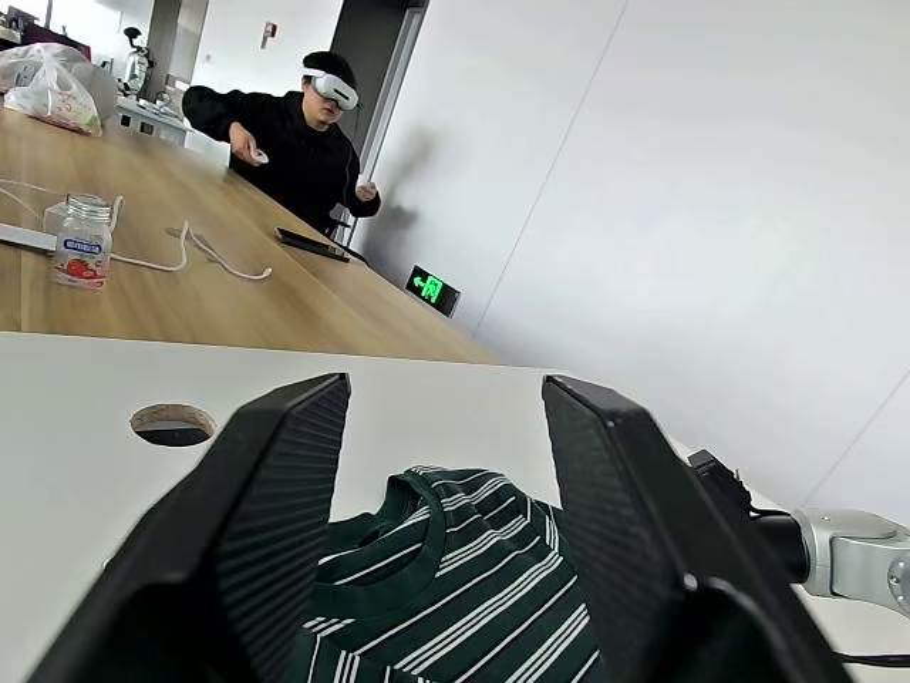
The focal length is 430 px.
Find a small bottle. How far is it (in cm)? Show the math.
Pixel: (83, 241)
Edges: (78, 285), (90, 195)
Apparent size = √((90 − 78)² + (285 − 195)²) = 91 px
Real size ≈ 8.3 cm
Depth = focal length × real size / apparent size = 430 × 8.3 / 91 = 39.2 cm
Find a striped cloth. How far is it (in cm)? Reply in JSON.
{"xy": [450, 586], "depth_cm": 25.3}
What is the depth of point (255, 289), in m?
0.58
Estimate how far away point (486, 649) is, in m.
0.23
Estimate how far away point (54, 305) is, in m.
0.35
